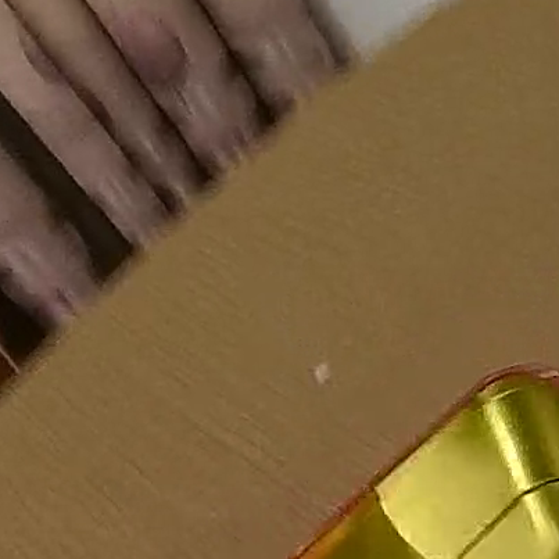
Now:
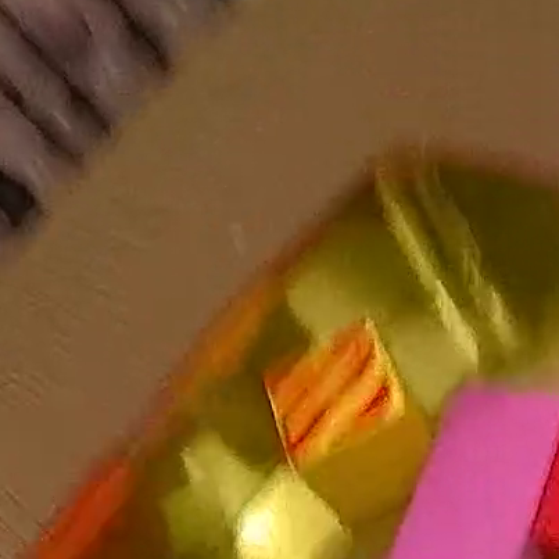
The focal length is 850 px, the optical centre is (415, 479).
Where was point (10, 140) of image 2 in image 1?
[92, 159]
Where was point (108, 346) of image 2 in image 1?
[182, 466]
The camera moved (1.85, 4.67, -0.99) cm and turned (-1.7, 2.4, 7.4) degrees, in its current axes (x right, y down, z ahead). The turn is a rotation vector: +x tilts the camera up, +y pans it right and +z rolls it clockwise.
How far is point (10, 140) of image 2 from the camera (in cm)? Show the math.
Match in image 1: (92, 159)
Lens distortion: too large to triangulate
Depth by eye ≈ 65.7 cm
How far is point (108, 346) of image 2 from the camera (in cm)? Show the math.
Match in image 1: (182, 466)
Lens distortion: too large to triangulate
Depth by eye ≈ 29.2 cm
